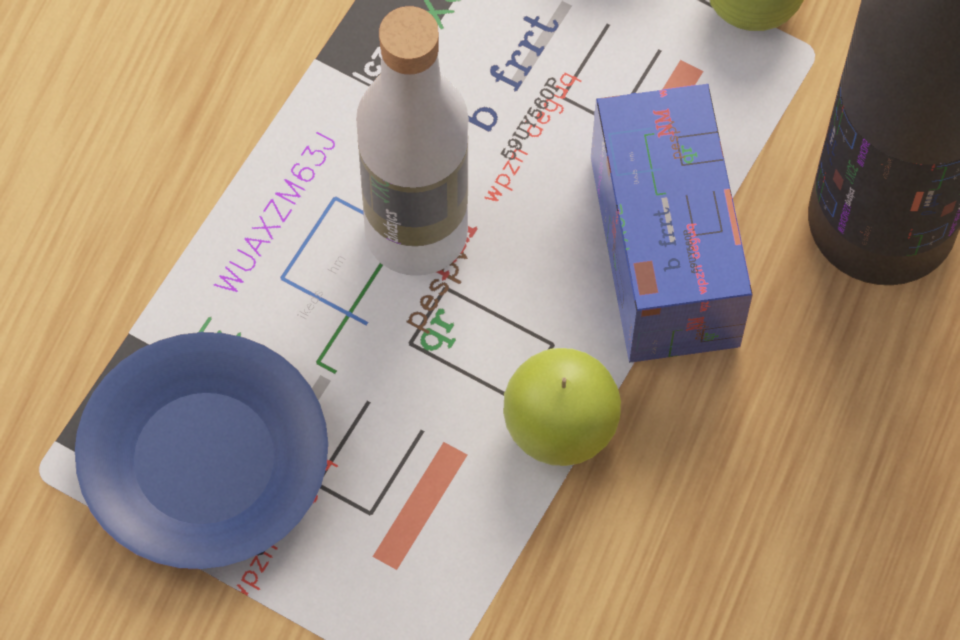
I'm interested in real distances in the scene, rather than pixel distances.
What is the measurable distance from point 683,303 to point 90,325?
342 millimetres

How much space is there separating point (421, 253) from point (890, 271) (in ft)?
0.877

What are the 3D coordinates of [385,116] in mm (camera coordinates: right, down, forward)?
(-49, -106, 1455)

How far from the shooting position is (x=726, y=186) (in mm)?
1542

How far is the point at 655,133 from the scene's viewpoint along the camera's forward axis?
1.555m

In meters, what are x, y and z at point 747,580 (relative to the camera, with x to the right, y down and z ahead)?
(0.147, 0.143, 1.531)

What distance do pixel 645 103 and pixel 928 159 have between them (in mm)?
182

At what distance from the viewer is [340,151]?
5.361 feet

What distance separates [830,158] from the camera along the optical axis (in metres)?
1.528

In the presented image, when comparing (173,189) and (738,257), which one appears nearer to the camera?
(738,257)

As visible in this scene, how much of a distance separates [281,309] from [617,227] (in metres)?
0.201

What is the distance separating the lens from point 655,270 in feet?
4.993

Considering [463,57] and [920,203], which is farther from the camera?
[463,57]

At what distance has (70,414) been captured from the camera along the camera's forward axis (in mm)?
1568

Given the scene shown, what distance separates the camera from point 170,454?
1.553 m

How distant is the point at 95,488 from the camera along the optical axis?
1.532 m
